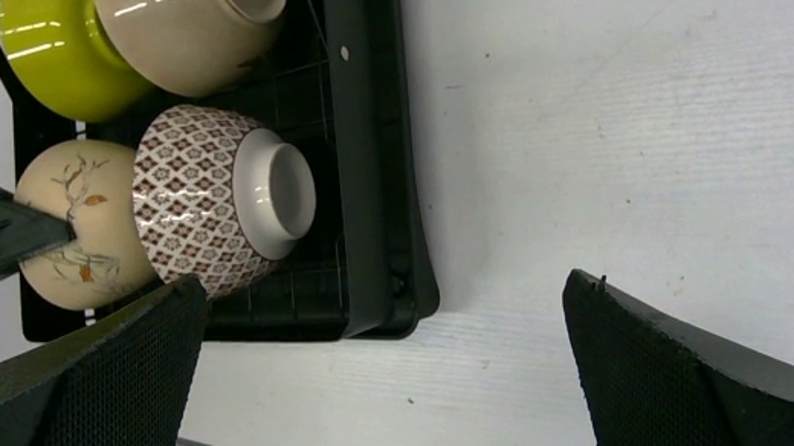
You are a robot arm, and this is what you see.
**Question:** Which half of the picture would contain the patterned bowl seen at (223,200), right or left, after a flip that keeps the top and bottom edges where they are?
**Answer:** Right.

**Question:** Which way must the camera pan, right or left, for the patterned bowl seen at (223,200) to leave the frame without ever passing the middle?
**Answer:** Right.

